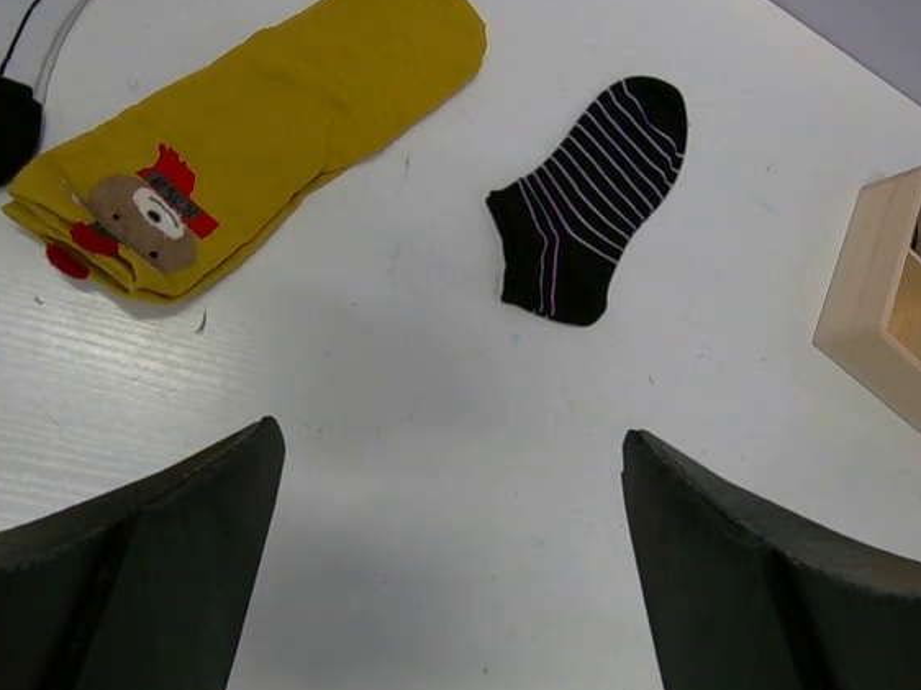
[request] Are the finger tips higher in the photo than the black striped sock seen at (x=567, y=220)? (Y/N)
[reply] N
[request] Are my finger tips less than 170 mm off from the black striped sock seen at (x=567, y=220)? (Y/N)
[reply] N
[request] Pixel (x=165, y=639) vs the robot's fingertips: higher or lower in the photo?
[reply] lower
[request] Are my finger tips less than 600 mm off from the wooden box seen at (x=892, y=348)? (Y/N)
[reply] Y
